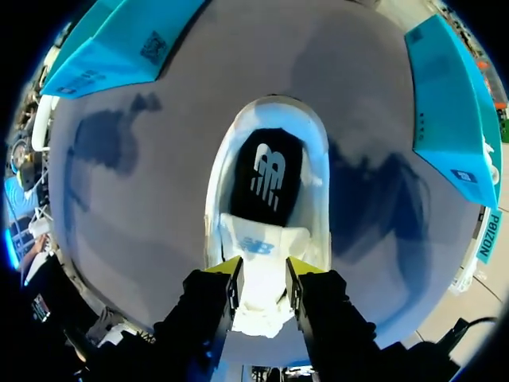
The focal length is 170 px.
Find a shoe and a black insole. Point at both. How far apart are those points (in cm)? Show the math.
Shoe: at (267, 192), depth: about 15.6 cm
Black insole: at (269, 161), depth: about 15.0 cm
Difference in the image plane: about 2.9 cm
Depth difference = 15.6 - 15.0 = 0.6 cm
Total distance = sqrt(difference in the image plane^2 + depth difference^2) = sqrt(2.9^2 + 0.6^2) = 3.0 cm
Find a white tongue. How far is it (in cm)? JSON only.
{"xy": [264, 246], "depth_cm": 11.1}
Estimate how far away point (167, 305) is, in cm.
24.2
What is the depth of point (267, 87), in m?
0.17
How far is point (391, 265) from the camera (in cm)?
22.6
